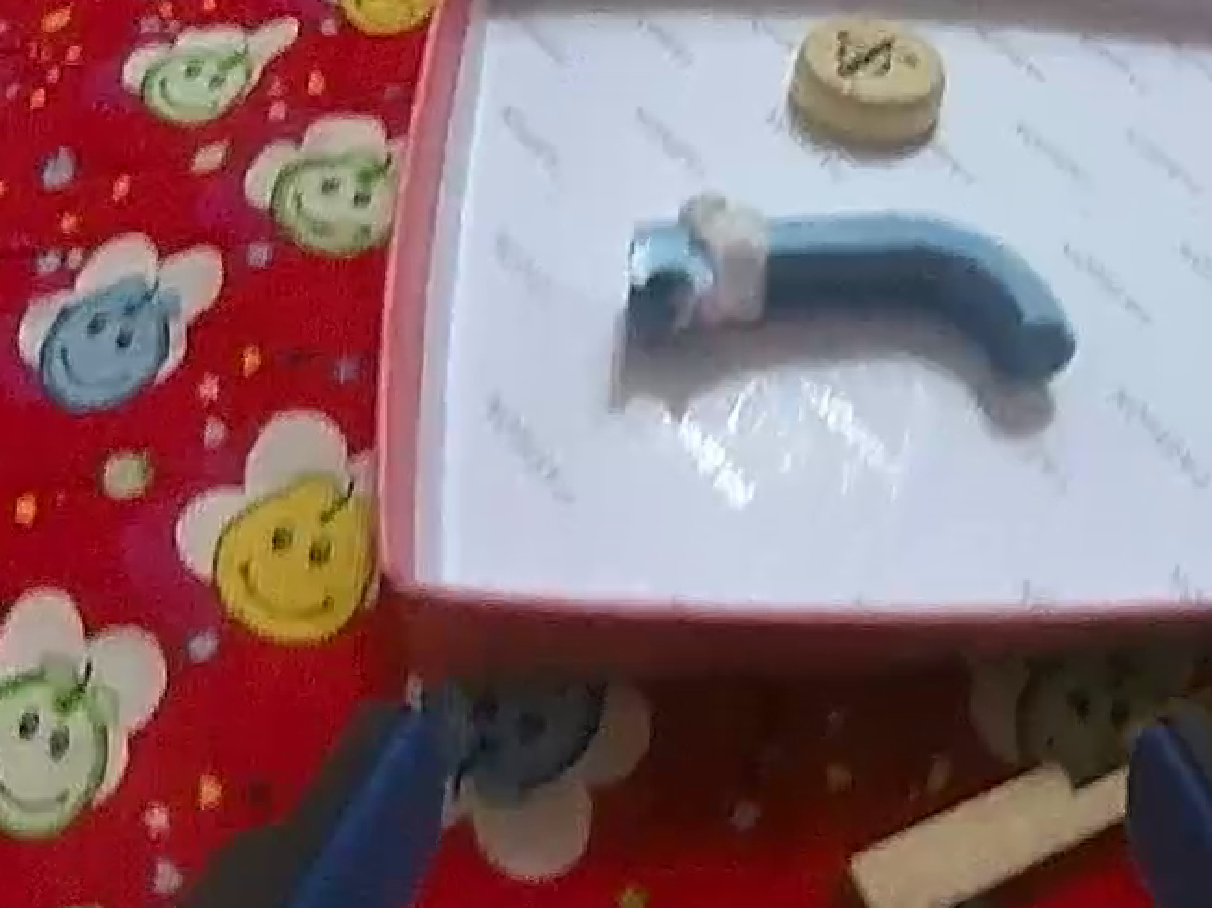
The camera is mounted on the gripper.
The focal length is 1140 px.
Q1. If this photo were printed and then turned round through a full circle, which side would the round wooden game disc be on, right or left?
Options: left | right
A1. right

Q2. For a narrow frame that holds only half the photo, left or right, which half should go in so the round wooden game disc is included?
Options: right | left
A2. right

